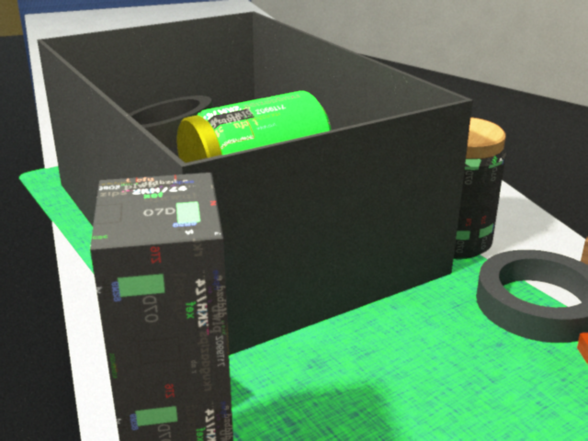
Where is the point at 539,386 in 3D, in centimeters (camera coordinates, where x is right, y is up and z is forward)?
(18.4, -12.4, 54.8)

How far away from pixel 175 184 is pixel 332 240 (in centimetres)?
22.0

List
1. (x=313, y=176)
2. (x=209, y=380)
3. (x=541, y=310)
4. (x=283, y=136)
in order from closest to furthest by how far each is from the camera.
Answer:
(x=209, y=380) < (x=313, y=176) < (x=541, y=310) < (x=283, y=136)

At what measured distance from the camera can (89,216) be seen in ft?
2.501

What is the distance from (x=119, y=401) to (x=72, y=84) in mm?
401

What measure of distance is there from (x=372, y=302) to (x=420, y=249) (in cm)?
6.3

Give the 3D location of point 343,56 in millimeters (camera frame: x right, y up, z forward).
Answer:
(50, 167, 743)

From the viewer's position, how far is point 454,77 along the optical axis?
3.946 metres

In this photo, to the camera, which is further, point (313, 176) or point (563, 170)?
point (563, 170)

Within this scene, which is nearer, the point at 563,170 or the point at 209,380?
the point at 209,380

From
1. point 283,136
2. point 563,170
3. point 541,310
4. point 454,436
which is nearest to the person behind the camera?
point 454,436

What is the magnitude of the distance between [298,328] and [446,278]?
0.159 meters

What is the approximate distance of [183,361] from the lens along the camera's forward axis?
369mm

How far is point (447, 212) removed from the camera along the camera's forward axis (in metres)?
0.646

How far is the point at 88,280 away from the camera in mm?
674

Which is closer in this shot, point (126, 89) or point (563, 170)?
point (126, 89)

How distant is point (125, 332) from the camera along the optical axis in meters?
0.355

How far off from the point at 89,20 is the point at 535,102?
8.548ft

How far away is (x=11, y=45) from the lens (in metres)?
4.500

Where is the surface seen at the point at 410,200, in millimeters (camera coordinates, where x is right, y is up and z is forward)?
(98, 17, 614)

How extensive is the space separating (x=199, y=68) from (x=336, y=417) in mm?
504

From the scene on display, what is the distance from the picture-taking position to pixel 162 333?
1.177ft

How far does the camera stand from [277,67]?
866 millimetres
